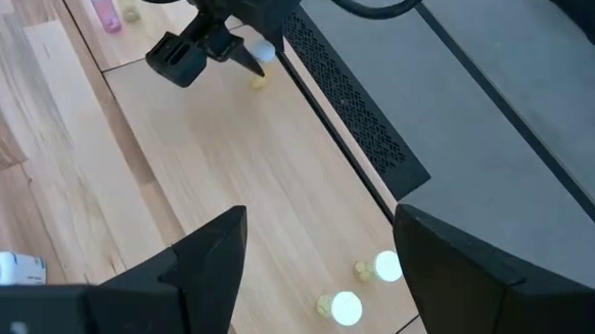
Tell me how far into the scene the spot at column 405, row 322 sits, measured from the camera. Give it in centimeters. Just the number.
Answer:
34.1
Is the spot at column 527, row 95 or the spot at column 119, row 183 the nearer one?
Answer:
spot at column 119, row 183
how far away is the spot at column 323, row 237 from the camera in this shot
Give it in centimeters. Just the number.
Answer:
35.8
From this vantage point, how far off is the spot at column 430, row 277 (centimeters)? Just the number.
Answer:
8.2
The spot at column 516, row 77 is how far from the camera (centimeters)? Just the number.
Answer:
180.8
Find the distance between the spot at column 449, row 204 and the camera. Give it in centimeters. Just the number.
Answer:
143.5
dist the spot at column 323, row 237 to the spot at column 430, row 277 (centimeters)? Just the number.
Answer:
28.0
